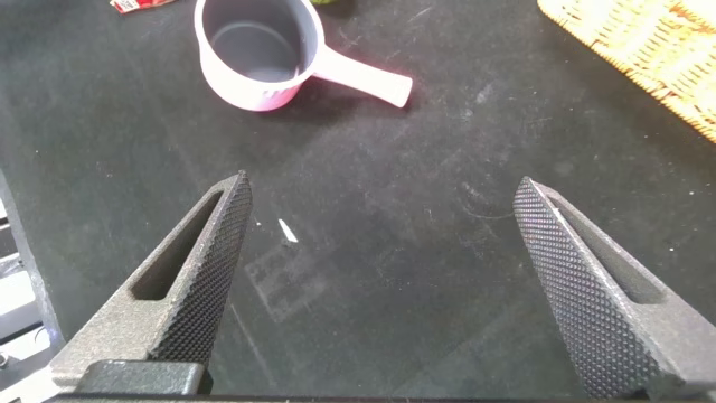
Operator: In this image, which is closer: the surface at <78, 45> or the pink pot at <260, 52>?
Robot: The pink pot at <260, 52>
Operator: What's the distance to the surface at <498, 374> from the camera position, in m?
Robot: Around 0.225 m
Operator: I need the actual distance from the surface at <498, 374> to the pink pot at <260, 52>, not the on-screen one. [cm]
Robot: Around 30.6 cm
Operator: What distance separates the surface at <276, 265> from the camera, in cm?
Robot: Around 26.7 cm
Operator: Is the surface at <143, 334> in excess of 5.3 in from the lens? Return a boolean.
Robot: False
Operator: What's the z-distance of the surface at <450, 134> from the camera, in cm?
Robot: Around 27.5 cm
